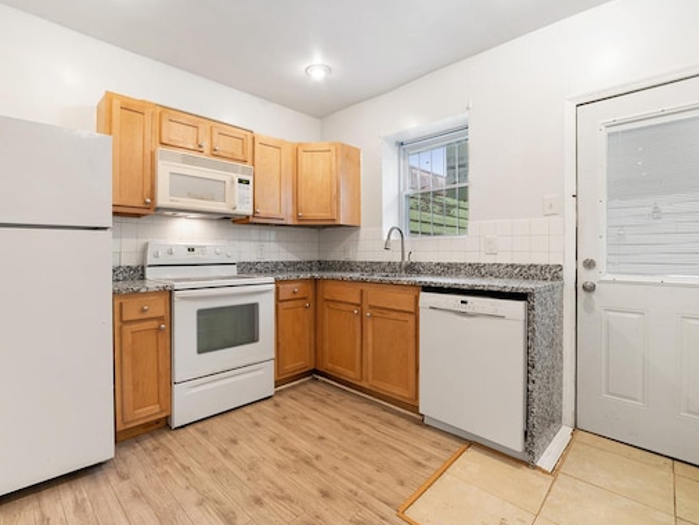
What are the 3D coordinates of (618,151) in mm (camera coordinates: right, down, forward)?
(1566, -656, 2195)

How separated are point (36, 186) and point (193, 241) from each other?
4.57 feet

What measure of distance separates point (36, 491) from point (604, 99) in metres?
3.66

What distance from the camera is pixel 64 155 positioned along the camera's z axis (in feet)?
5.03

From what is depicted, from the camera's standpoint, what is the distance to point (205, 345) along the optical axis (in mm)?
2294

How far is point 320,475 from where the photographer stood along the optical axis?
1.78 meters

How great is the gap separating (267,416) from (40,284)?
5.12ft

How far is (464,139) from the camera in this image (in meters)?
3.02

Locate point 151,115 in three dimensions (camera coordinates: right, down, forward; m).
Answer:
(-1.39, -1.02, 2.29)

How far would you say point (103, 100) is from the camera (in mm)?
2147

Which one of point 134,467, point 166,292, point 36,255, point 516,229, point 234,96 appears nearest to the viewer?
point 36,255

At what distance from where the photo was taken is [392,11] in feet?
6.99

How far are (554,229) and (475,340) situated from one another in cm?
92

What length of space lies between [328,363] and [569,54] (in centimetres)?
276

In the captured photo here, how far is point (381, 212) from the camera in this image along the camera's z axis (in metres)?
3.36

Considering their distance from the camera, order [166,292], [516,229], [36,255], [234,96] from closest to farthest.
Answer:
[36,255], [166,292], [516,229], [234,96]

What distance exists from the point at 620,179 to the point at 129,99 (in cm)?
312

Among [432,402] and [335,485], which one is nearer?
[335,485]

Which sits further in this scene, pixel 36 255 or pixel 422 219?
pixel 422 219

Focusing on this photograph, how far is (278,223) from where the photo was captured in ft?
10.5

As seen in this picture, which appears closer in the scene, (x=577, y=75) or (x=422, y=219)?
(x=577, y=75)

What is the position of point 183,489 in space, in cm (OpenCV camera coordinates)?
(-79, 107, 161)

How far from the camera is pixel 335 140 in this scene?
147 inches
